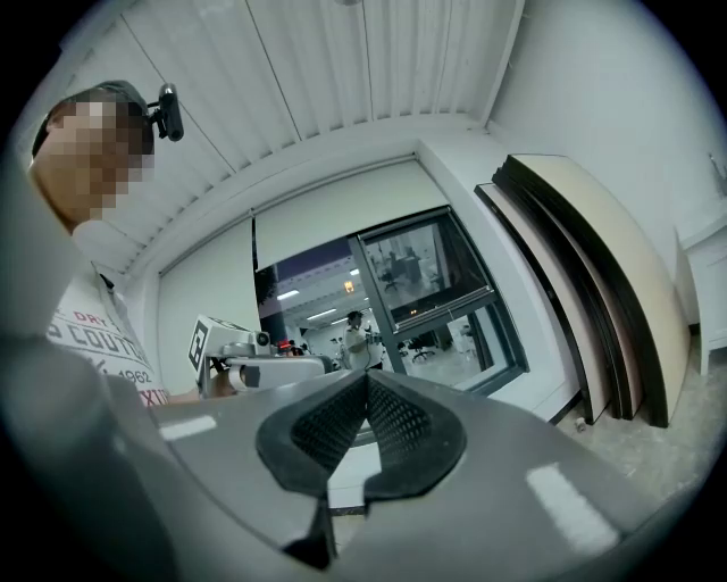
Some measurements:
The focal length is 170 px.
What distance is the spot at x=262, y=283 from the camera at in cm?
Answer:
About 126 centimeters.
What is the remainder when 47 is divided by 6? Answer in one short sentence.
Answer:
The remainder is 5.
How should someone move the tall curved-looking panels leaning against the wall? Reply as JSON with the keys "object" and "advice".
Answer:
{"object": "tall panels leaning against the wall", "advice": "Move them one at a time, holding both side edges, and keep the rest from sliding or tipping over."}
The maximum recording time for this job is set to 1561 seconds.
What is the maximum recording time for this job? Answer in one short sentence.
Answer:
The maximum recording time is 1561 seconds.
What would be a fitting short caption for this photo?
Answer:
Gripper's-eye view of a white room
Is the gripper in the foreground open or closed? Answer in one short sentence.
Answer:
The gripper looks closed or nearly so, with its tips meeting.
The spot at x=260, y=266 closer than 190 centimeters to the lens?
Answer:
Yes.
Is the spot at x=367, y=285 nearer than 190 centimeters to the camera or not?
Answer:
Yes.
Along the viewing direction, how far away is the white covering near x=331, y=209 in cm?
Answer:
About 133 centimeters.
